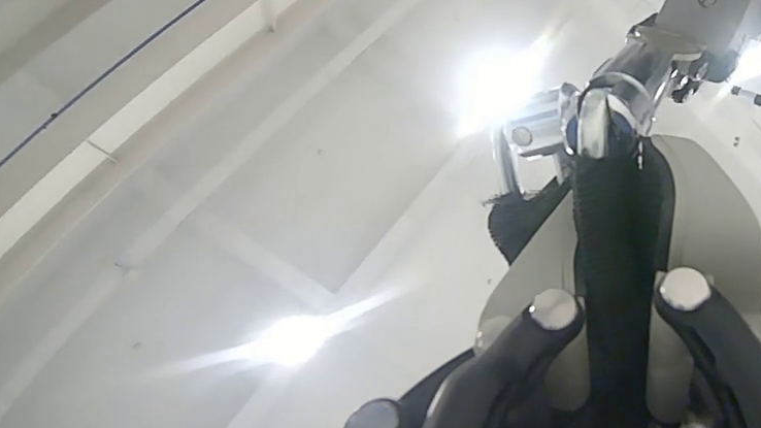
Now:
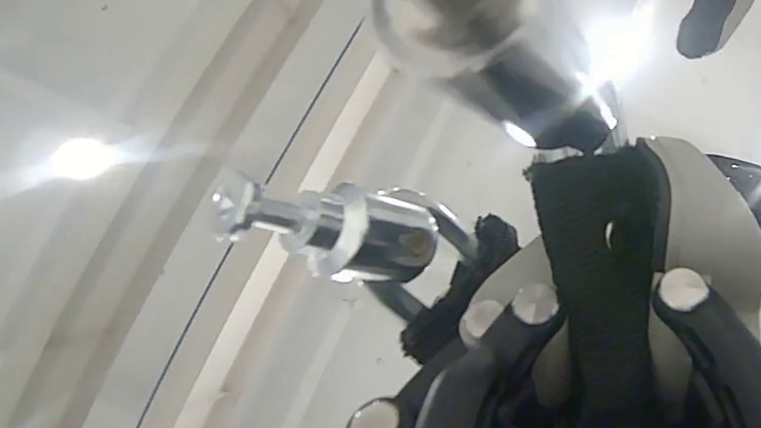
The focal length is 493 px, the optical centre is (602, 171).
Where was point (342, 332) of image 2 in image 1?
[114, 302]
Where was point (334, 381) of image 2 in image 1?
[87, 357]
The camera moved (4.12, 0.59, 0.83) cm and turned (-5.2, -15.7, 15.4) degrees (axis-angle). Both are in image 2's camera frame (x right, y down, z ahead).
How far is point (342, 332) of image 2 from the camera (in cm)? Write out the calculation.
Match in image 1: (114, 302)
Lens distortion: too large to triangulate
Depth by eye ≈ 334.8 cm
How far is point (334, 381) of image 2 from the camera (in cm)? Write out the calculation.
Match in image 1: (87, 357)
Lens distortion: too large to triangulate
Depth by eye ≈ 332.1 cm
